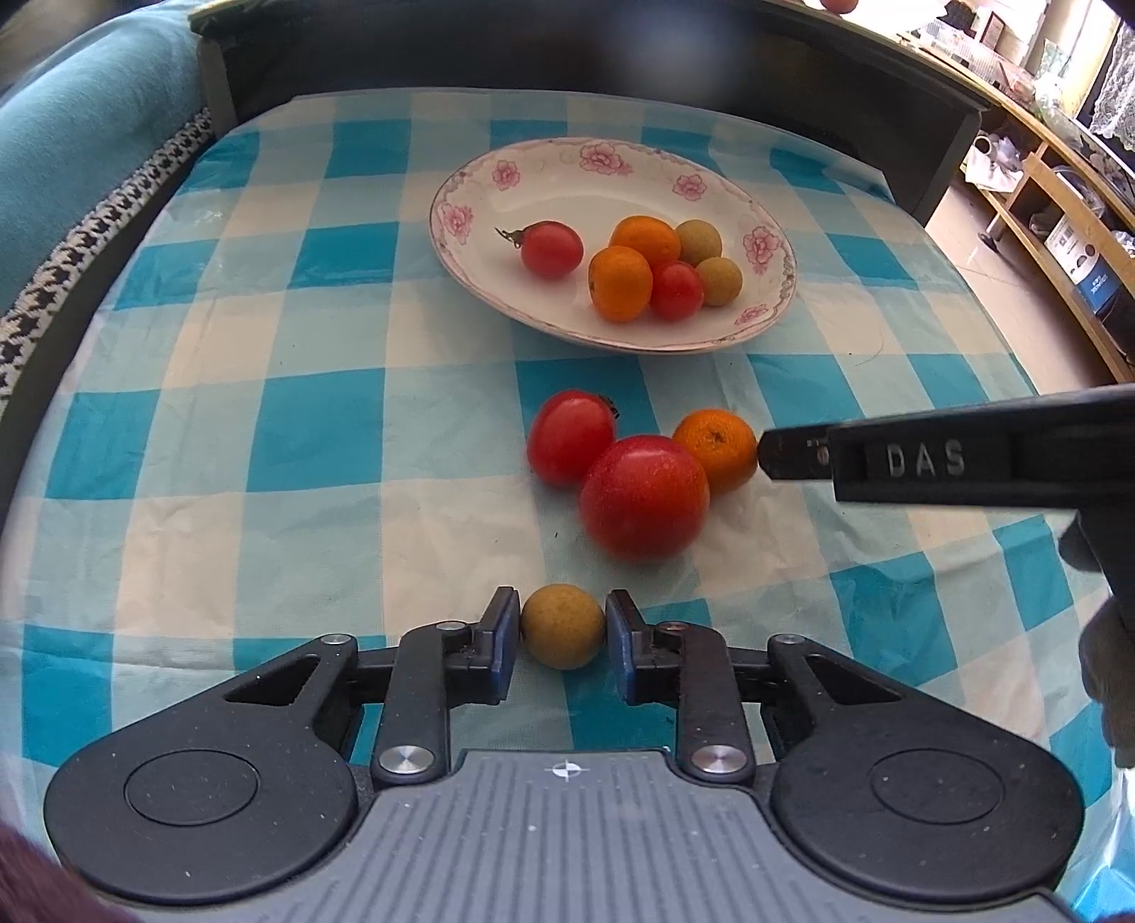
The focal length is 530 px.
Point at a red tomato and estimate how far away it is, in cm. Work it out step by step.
Position in the image: (573, 427)
Edges: (536, 473), (600, 396)
Size in the image = √((600 − 536)² + (473 − 396)²) = 100 px
True size ≈ 3.6 cm
Distance from the camera = focal length × true size ÷ size in the image = 530 × 3.6 ÷ 100 = 19.1 cm
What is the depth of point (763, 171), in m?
0.336
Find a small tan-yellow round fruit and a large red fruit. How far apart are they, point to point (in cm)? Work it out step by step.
Small tan-yellow round fruit: at (561, 620), depth ≈ 14.4 cm
Large red fruit: at (644, 498), depth ≈ 15.9 cm
Difference in the image plane ≈ 4.2 cm
Depth difference = 15.9 − 14.4 = 1.5 cm
Distance = √(difference in the image plane² + depth difference²) = √(4.2² + 1.5²) = 4.5 cm
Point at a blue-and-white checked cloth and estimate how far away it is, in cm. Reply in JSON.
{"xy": [281, 440], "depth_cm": 18.9}
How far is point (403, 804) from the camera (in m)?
0.054
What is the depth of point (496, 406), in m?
0.211
